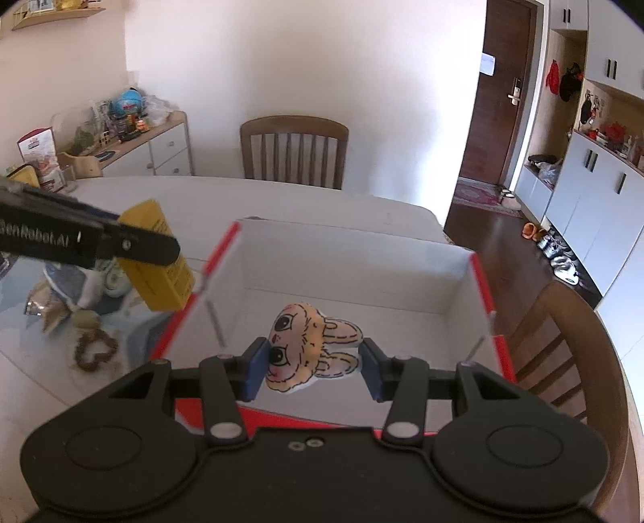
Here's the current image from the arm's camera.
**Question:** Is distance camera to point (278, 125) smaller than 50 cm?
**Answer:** No

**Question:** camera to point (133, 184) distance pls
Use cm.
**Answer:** 66.0

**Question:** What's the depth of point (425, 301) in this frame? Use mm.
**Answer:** 358

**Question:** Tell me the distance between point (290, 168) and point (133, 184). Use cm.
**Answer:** 72.1

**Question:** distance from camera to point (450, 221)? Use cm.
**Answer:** 205.1

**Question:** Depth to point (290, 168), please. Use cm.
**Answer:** 123.8

